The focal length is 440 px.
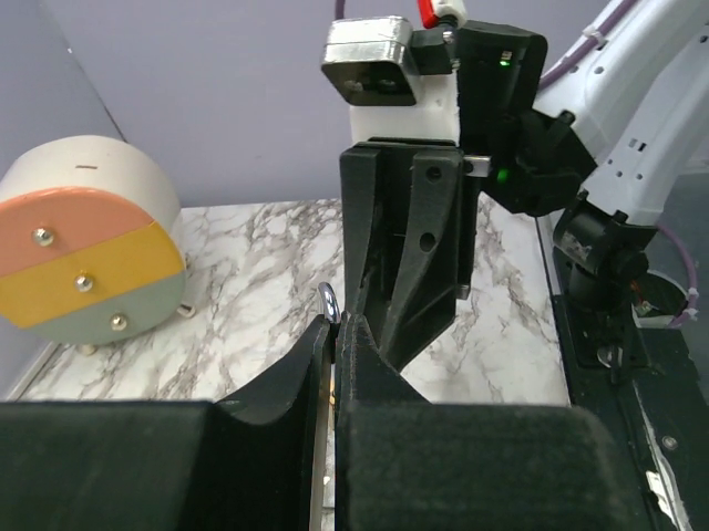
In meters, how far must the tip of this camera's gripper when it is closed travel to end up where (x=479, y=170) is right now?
0.12

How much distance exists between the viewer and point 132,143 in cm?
84.7

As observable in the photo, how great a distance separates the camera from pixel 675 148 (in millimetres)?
384

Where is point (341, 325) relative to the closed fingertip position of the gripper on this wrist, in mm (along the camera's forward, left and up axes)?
(-18, -2, 2)

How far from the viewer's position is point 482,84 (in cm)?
26.0

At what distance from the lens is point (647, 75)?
0.31 metres

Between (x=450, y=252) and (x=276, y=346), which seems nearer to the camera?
(x=450, y=252)

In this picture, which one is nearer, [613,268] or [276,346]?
[613,268]

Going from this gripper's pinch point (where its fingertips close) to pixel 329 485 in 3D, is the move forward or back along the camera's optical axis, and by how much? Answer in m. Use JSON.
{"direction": "back", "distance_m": 0.091}

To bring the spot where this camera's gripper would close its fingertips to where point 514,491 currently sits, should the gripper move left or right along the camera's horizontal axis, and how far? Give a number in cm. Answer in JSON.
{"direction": "right", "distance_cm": 1.8}

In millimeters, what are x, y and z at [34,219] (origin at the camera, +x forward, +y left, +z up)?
(481, 363, 58)

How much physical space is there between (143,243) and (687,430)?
2.050 feet

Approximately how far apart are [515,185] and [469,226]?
0.308 ft

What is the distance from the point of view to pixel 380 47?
0.19 meters

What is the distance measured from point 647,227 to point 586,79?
19.5 cm

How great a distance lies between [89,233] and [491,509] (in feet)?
1.92

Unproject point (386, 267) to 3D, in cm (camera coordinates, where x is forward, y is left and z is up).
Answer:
(25.0, -1.6, 0.2)

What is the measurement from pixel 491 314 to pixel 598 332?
0.12 meters

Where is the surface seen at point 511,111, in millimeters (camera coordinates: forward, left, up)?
(280, -99, 104)

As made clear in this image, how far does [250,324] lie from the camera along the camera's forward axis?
24.27 inches

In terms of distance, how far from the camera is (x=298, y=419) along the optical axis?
0.06 meters

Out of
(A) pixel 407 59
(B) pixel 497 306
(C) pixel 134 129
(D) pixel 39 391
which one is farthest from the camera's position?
(C) pixel 134 129

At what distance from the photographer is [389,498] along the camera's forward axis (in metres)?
0.03

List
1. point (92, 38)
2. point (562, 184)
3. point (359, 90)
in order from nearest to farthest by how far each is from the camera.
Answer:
point (359, 90), point (562, 184), point (92, 38)

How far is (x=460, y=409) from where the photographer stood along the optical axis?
34 mm

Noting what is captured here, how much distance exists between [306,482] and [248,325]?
0.58 metres

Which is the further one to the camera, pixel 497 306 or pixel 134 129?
pixel 134 129
